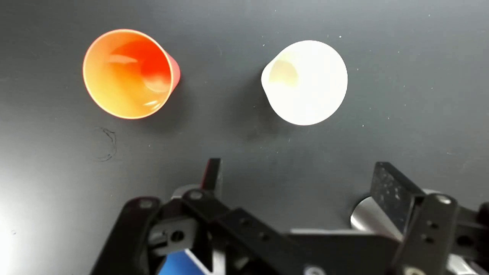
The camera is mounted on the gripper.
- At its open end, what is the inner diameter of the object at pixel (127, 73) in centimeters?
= 8.2
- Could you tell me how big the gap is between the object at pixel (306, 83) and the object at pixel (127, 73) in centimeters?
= 11.9
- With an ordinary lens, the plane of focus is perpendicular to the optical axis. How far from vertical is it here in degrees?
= 76
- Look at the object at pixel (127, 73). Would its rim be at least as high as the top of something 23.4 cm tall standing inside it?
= nope
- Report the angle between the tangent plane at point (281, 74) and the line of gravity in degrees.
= 88
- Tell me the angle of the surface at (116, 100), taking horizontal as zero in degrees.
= 87
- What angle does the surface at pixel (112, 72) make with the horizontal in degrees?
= 88
